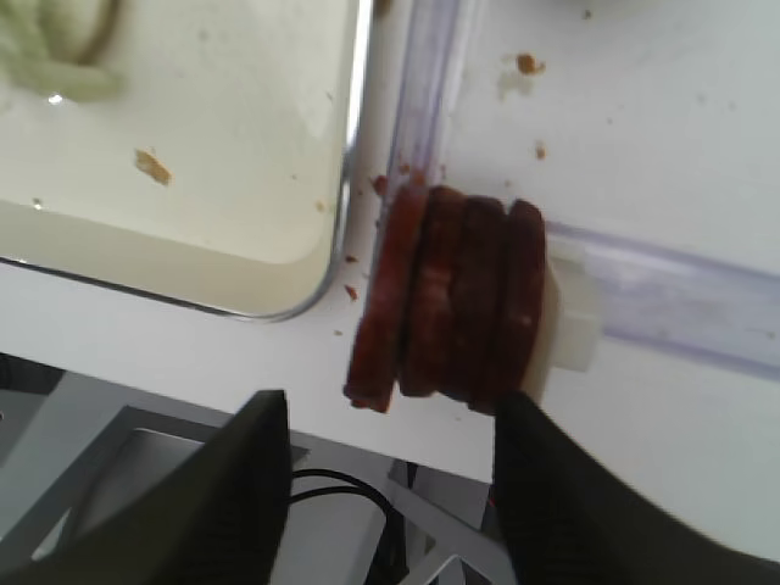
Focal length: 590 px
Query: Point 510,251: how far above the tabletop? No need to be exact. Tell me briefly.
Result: It's 47mm up.
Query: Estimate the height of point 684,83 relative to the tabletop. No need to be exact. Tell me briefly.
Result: It's 0mm up.
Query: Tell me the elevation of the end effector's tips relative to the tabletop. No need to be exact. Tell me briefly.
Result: I'd estimate 92mm.
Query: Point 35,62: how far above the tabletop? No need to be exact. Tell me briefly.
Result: Its height is 33mm.
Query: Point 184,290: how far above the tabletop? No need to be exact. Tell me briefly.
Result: It's 23mm up.
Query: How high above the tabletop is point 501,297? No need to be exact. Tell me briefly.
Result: Its height is 54mm.
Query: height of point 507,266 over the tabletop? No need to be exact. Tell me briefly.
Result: It's 51mm up.
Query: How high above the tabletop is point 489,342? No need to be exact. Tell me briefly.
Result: Its height is 56mm.
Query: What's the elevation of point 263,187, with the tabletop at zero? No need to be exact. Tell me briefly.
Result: Its height is 0mm.
